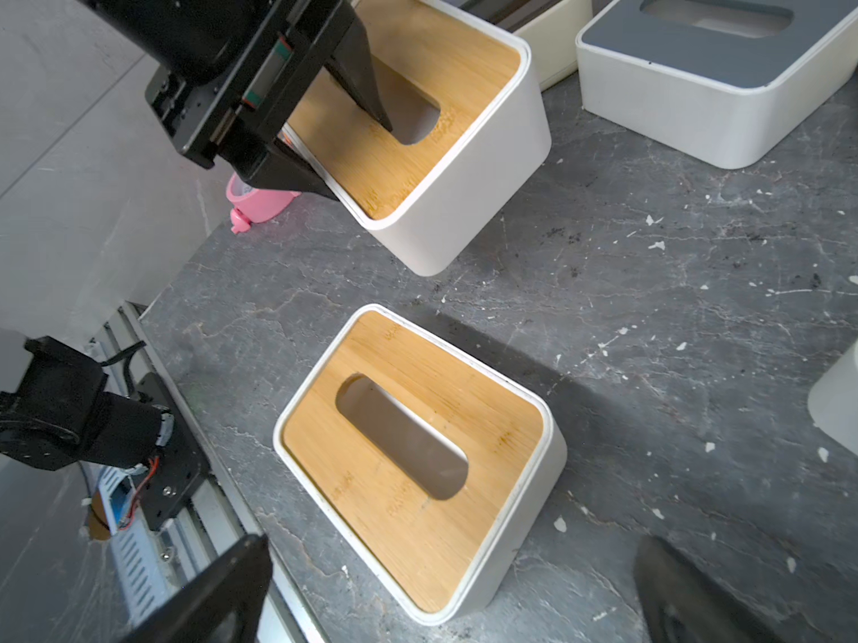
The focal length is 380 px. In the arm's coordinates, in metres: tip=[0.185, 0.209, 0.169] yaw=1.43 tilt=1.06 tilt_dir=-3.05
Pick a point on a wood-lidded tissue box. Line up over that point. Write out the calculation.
Wood-lidded tissue box: pixel (464, 175)
Spot straight below the gripper: (561, 573)
Error right in the image: about -0.009 m
Error up in the image: about 0.172 m
Image right, in the arm's axes = (cos(yaw), sin(yaw)) = (cos(1.43), sin(1.43)) = (0.140, 0.990)
Image up, in the arm's axes = (-sin(yaw), cos(yaw)) = (-0.990, 0.140)
Move = error right * image right + error up * image up = -0.009 * (0.140, 0.990) + 0.172 * (-0.990, 0.140) = (-0.172, 0.015) m
New position = tip + move = (0.185, 0.209) + (-0.172, 0.015) = (0.013, 0.224) m
Distance to move = sqrt((-0.172)^2 + 0.015^2) = 0.173 m
Lined up before the move (within 0.02 m)? 0.173 >= 0.02, so no
